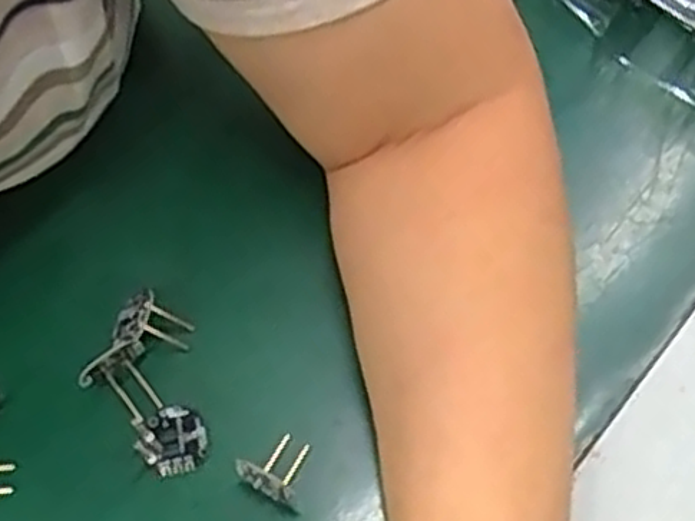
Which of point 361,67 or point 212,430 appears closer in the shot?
point 361,67

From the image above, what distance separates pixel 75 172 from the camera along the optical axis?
365 mm

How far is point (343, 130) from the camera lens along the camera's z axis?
0.33m

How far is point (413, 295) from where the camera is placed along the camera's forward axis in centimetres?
29.7

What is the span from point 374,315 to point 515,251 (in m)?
0.05

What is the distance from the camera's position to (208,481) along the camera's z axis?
32.8 centimetres

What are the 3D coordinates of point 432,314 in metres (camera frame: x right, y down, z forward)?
(0.026, 0.016, 0.287)

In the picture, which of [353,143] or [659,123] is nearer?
[353,143]

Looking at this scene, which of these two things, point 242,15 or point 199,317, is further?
point 199,317

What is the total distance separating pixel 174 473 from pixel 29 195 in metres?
0.12

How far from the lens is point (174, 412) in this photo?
1.111 ft

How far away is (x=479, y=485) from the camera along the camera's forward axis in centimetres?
26.8

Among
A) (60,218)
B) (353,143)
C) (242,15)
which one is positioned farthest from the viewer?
(60,218)

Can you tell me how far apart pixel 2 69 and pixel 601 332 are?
226 mm

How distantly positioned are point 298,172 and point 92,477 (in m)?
0.13

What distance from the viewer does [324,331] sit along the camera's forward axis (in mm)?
344

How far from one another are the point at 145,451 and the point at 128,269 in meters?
0.07

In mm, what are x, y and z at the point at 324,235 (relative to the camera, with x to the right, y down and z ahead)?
(-8, -9, 353)

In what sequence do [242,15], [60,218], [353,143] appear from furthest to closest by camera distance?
1. [60,218]
2. [353,143]
3. [242,15]

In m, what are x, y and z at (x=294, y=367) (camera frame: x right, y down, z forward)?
(-0.019, 0.039, 0.343)

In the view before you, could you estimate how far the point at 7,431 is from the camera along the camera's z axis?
338mm

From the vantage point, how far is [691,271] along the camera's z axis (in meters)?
0.36
